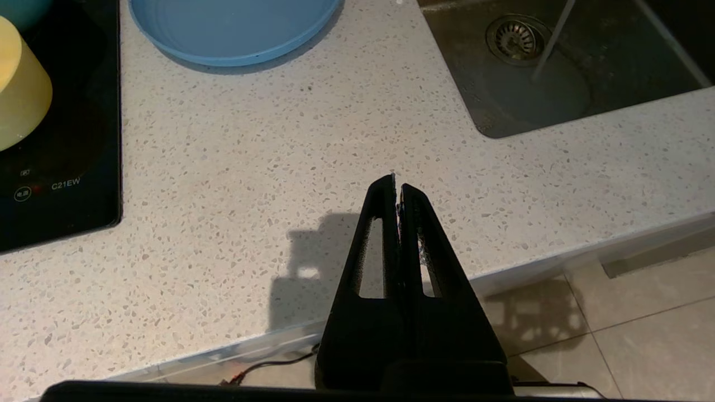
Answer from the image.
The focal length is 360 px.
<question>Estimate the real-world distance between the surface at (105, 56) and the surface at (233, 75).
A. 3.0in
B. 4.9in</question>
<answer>B. 4.9in</answer>
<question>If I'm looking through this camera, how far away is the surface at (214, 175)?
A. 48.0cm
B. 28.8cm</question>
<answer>B. 28.8cm</answer>
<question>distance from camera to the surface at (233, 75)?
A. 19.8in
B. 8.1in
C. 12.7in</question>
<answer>C. 12.7in</answer>
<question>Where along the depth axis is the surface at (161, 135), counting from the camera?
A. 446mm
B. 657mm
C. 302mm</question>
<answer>C. 302mm</answer>
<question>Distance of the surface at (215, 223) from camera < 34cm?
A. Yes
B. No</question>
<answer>A. Yes</answer>
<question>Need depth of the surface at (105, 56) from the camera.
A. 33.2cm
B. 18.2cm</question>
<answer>A. 33.2cm</answer>
